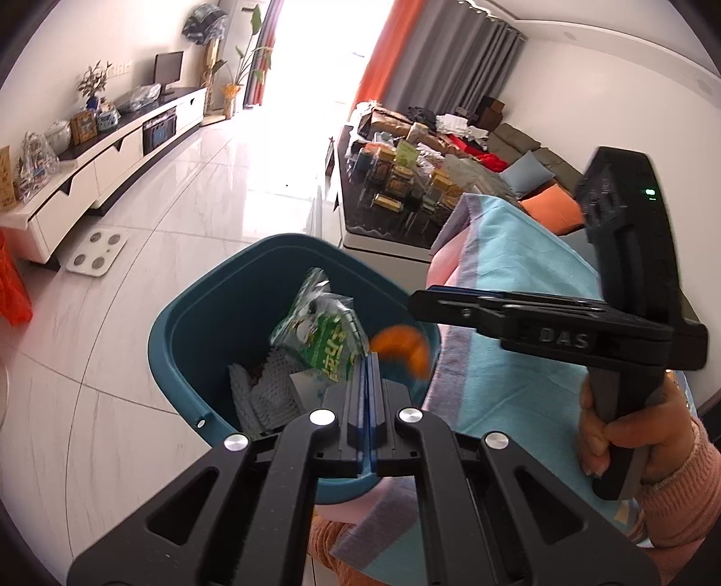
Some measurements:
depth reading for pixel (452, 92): 2.74m
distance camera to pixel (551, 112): 1.92m
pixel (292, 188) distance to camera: 1.62m
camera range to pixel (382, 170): 0.97m
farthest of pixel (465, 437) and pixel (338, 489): Pixel (338, 489)
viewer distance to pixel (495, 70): 2.42m
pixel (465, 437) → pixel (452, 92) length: 3.84m
